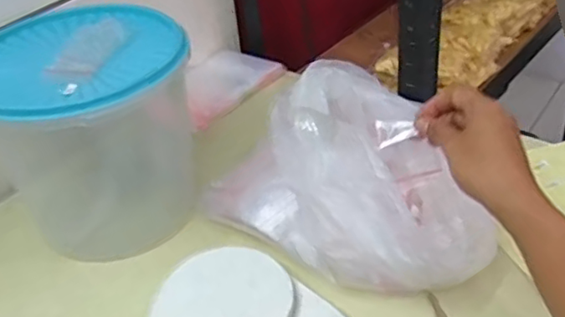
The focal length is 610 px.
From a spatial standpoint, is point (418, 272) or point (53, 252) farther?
point (53, 252)

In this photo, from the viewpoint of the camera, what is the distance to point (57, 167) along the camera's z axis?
60.4cm

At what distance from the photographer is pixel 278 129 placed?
0.610 metres

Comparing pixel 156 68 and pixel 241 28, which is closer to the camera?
pixel 156 68

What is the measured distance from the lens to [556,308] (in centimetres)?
44.2

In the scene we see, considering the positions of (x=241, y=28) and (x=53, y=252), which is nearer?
(x=53, y=252)

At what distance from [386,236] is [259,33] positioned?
49.4cm

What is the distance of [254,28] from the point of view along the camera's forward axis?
0.913 meters

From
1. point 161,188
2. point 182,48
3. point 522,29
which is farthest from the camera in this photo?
point 522,29

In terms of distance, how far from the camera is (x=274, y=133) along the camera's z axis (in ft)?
2.018

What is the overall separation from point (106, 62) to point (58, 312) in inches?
9.46

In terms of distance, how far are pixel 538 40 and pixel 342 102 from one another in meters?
1.718

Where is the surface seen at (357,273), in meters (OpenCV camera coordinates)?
(0.065, 0.100, 0.530)

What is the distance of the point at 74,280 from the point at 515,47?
785 mm

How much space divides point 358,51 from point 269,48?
218 millimetres

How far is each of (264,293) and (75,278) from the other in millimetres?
207

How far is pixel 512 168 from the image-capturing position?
458 mm

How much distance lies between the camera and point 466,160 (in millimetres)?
481

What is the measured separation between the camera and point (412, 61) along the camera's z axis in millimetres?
766

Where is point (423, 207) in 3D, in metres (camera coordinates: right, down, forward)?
(0.138, 0.048, 0.596)

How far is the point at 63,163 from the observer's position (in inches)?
23.85

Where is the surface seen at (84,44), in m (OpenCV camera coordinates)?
(-0.187, -0.108, 0.573)

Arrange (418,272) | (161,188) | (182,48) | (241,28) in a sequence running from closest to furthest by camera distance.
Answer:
(418,272) < (182,48) < (161,188) < (241,28)
